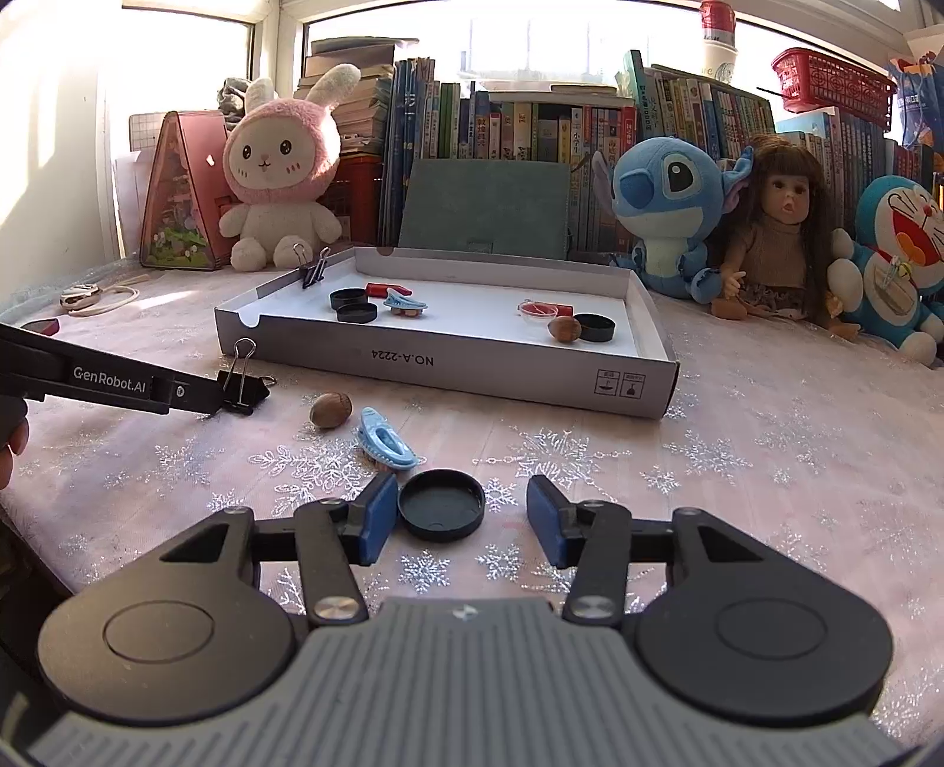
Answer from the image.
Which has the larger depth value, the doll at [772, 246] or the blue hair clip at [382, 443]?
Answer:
The more distant is the doll.
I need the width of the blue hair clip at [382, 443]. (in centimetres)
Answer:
That'd be about 1.6 centimetres.
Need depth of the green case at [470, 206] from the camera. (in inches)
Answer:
Close to 21.2 inches.
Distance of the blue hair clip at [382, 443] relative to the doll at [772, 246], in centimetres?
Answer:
About 48.5 centimetres apart.
